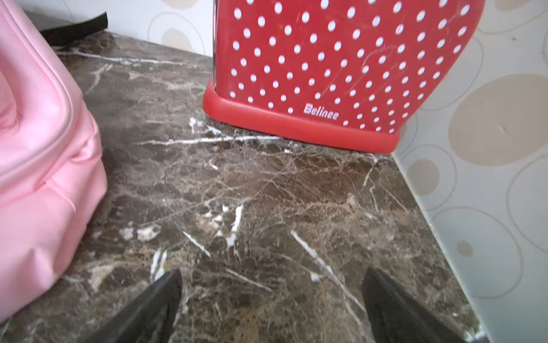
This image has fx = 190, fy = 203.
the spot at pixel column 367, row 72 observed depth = 8.0 inches
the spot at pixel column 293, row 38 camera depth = 7.1 inches
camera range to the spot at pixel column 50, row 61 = 6.1 inches
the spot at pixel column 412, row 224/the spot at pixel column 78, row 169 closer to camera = the spot at pixel column 78, row 169
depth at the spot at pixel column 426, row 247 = 8.8 inches
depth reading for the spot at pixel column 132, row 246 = 5.9 inches
